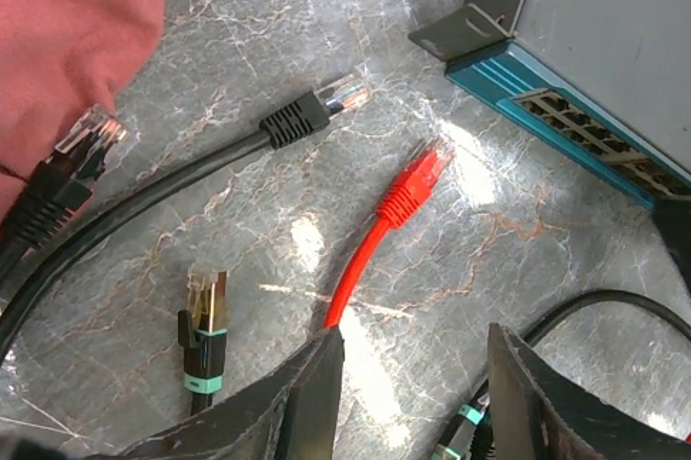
In the pointing direction, the distance still to close between the jaws and the red cloth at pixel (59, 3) is seven centimetres.
The red cloth is positioned to the gripper's left.
